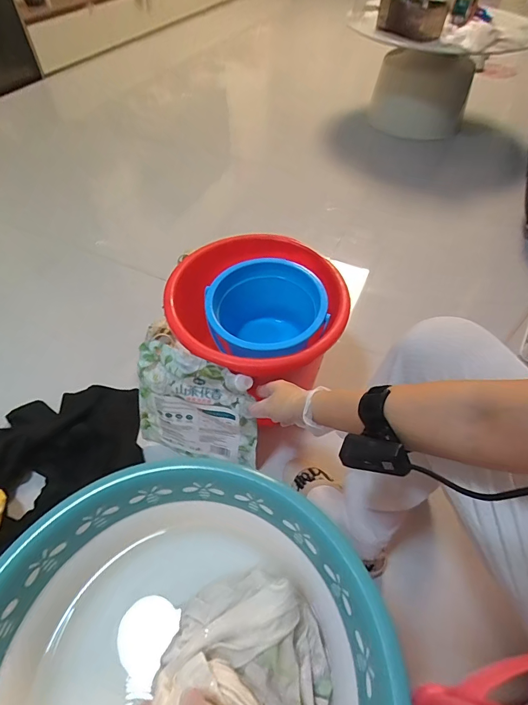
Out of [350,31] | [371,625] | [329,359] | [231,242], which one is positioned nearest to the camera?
[371,625]

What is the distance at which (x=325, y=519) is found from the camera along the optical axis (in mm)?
379

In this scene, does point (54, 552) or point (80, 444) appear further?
point (80, 444)

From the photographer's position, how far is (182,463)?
416 mm

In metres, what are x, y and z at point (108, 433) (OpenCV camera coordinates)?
(-0.323, 0.168, 0.798)

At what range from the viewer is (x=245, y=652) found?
367 millimetres

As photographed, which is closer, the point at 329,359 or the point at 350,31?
the point at 329,359

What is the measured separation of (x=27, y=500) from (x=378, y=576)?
2.215 ft

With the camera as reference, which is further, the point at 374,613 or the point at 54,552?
the point at 54,552

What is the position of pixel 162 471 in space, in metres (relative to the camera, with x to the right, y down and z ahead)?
(-0.108, 0.127, 0.410)

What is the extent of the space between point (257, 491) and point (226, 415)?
0.966 feet

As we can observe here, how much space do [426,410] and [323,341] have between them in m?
0.273

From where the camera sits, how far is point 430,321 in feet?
1.551

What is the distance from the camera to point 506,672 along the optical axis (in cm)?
52.9

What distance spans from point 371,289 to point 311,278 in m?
0.530

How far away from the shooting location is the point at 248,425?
2.298ft

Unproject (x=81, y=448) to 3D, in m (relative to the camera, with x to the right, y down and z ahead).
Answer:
(-0.377, 0.198, 0.794)

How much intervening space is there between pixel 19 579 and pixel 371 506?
450 mm

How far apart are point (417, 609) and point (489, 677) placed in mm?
162

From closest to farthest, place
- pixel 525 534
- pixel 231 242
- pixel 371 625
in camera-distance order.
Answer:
pixel 371 625 → pixel 525 534 → pixel 231 242

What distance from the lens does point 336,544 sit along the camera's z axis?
36.8cm

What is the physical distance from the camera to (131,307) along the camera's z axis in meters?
1.096

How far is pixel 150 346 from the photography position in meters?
0.646
